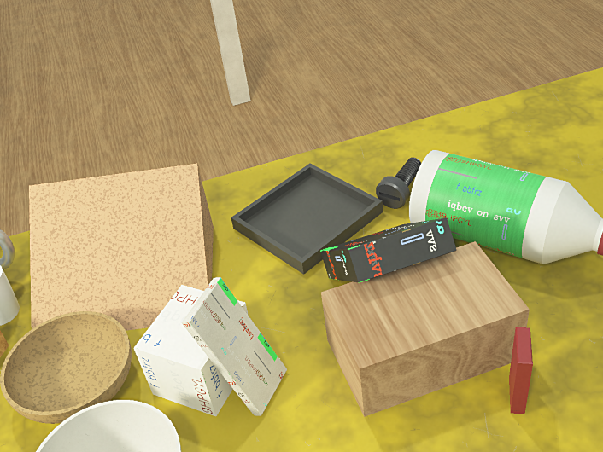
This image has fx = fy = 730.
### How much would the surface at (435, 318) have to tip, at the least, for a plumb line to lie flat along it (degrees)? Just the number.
90

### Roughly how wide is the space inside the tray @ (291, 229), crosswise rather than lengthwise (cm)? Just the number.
8.5

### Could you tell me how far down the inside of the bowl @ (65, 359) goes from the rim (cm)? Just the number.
2.4

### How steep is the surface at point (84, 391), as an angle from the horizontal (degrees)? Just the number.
0

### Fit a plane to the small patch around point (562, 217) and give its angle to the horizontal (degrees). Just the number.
48

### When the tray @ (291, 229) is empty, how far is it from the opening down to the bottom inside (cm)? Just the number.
0.9

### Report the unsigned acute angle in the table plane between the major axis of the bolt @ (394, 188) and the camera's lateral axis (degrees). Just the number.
58

